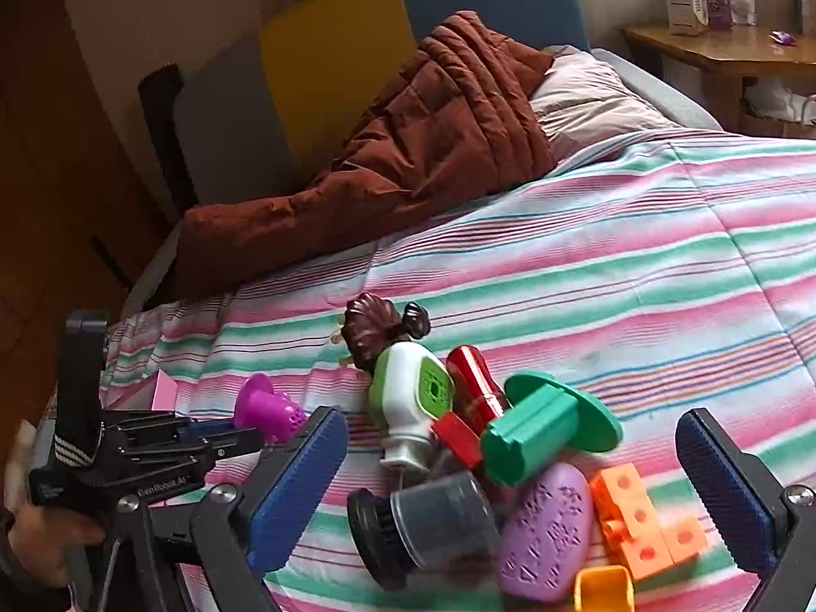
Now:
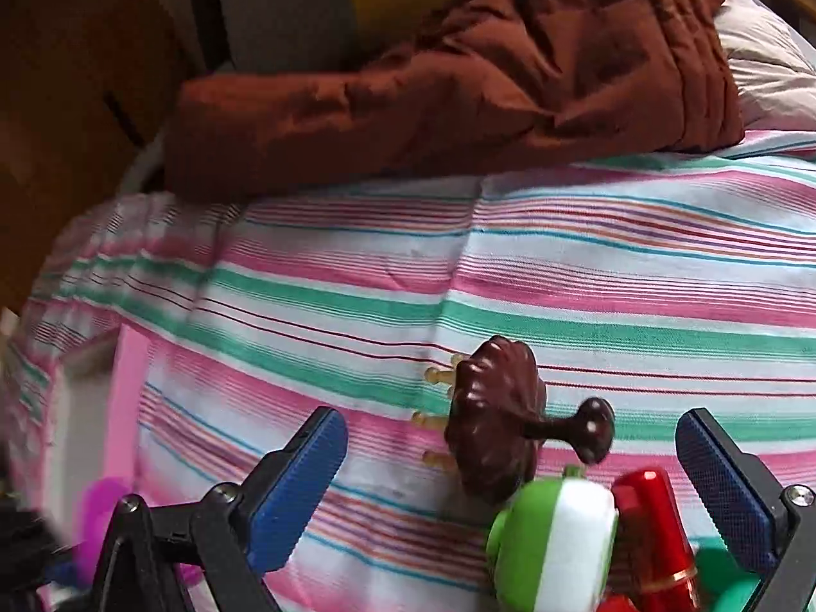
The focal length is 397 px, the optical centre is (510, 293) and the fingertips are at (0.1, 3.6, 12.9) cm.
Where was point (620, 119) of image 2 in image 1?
[450, 180]
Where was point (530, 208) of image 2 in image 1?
[401, 247]
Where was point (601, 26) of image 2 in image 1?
[435, 125]
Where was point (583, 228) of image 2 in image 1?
[431, 248]
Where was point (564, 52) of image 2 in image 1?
[415, 150]
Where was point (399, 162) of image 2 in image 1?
[326, 241]
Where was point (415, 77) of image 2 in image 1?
[327, 187]
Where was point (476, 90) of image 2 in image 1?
[362, 187]
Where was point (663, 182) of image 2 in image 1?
[483, 209]
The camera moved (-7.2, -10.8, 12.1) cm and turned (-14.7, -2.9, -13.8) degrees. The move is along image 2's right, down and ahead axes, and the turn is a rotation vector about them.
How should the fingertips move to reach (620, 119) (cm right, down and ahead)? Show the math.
In image 1: (450, 180)
Lens distortion: too large to triangulate
Estimated depth ≈ 22.8 cm
Right of the camera ≈ 7.0 cm
Down from the camera ≈ -11.1 cm
Offset = (right, down, depth) − fingertips = (7.0, -11.1, 22.8) − (0.1, 3.6, 12.9) = (6.9, -14.7, 9.9) cm
Between the fingers? no
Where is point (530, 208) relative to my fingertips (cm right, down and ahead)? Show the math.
In image 1: (401, 247)
Lens distortion: small
Corrected for the turn = (401, 247) rotated by (14.7, 2.9, 13.8) degrees = (443, 116)
Disparity in y = 116 − 208 = -92 px
Pixels from centre = 116 − 293 = -177 px
Depth = (focal length × move down − pixels from centre × move ahead) ÷ disparity = (397 × (-10.8) − (-177) × 12.1) ÷ (-92) = (-4287.6 − (-2141.7)) ÷ (-92) = -2145.9 ÷ (-92) = 23.3 cm
Right of the camera = (x − centre x) × depth ÷ focal length = (530 − 510) × 23.3 ÷ 397 = 1.2 cm
Down from the camera = (y − centre y) × depth ÷ focal length = (208 − 293) × 23.3 ÷ 397 = -5.0 cm
Offset = (right, down, depth) − fingertips = (1.2, -5.0, 23.3) − (0.1, 3.6, 12.9) = (1.1, -8.6, 10.4) cm
Between the fingers? no
